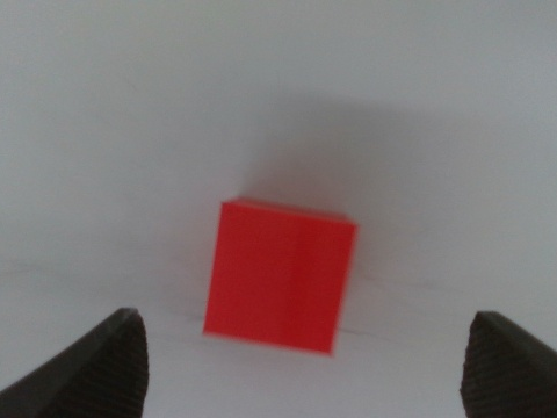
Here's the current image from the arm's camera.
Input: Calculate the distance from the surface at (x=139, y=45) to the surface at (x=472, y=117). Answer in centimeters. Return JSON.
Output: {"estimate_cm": 15.5}
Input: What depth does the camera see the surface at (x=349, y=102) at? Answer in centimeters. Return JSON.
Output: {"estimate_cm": 24.1}
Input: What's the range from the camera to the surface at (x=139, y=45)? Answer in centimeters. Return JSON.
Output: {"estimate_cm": 24.2}
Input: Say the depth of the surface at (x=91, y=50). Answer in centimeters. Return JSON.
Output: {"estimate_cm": 24.2}
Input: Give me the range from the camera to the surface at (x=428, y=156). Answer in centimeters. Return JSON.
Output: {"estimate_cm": 24.2}
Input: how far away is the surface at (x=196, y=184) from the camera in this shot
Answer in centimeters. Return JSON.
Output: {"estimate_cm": 24.7}
